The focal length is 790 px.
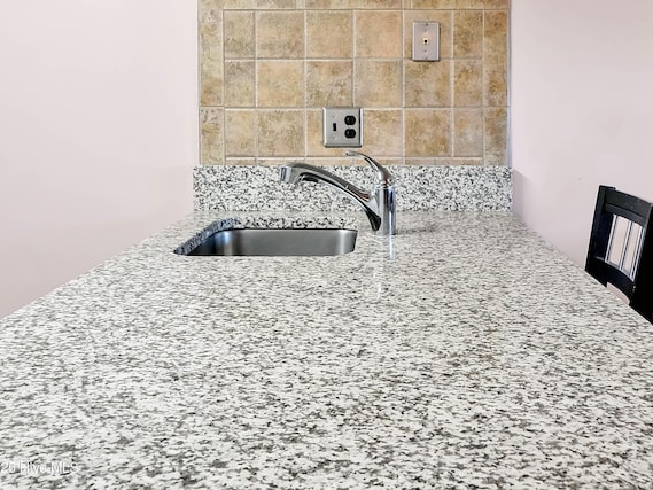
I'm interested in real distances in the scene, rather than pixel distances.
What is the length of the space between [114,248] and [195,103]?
16.9 inches

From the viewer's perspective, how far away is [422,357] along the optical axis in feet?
2.29

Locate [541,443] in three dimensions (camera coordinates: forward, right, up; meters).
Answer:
(0.49, 0.14, -0.13)

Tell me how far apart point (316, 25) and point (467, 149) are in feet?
1.62

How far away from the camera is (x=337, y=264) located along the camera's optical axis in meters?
1.22

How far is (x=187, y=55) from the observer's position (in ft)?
6.54

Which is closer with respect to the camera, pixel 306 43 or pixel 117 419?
pixel 117 419

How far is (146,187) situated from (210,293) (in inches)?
43.0

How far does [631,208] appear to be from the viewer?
138 centimetres

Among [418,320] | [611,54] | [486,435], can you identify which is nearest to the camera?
[486,435]

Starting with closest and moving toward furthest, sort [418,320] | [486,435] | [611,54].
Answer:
1. [486,435]
2. [418,320]
3. [611,54]

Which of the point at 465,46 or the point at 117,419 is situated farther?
the point at 465,46

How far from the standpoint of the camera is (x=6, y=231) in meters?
2.04

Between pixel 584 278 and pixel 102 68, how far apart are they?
1.39 metres

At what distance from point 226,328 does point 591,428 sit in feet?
1.34

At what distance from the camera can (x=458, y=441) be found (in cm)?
50

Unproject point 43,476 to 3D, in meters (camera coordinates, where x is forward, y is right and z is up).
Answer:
(0.45, -0.16, -0.13)

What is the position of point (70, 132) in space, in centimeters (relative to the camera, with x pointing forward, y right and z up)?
(201, -65, 29)

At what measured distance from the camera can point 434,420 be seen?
1.76ft

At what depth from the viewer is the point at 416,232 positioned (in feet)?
5.26

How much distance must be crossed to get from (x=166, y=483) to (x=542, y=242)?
3.57ft

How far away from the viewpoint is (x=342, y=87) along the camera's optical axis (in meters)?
1.98

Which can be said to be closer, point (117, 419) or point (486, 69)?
point (117, 419)
